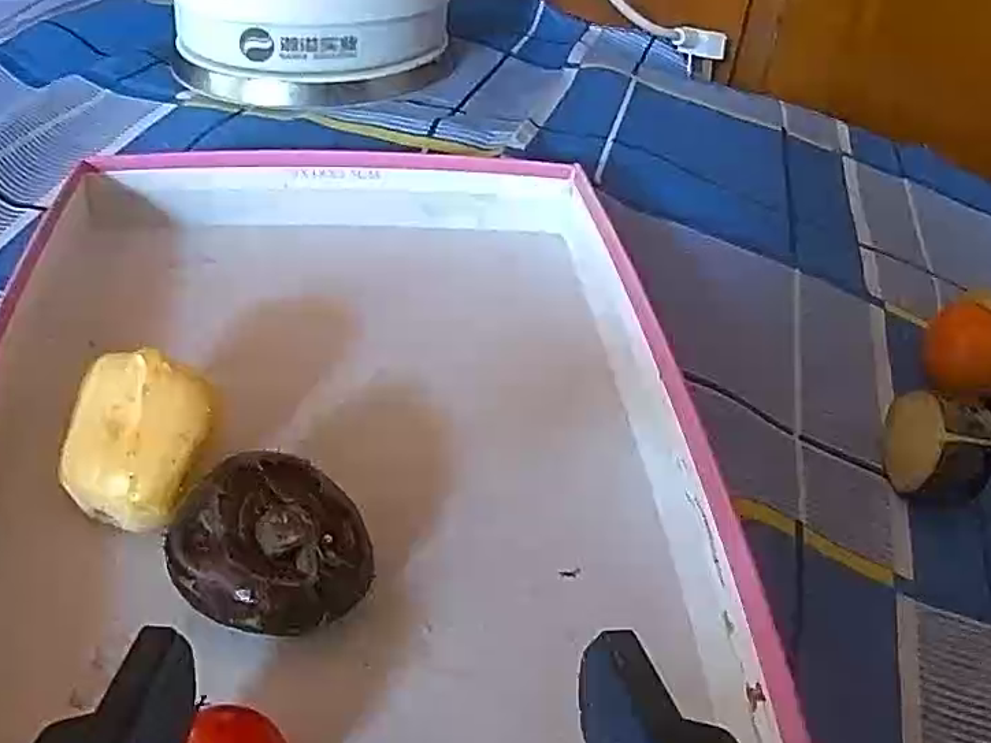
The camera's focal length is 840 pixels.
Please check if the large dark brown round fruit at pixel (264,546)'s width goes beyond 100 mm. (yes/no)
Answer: no
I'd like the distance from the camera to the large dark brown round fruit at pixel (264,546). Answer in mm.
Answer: about 178 mm
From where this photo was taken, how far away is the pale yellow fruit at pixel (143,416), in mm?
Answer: about 200 mm
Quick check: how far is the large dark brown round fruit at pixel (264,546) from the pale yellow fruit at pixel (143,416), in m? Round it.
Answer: about 0.05 m
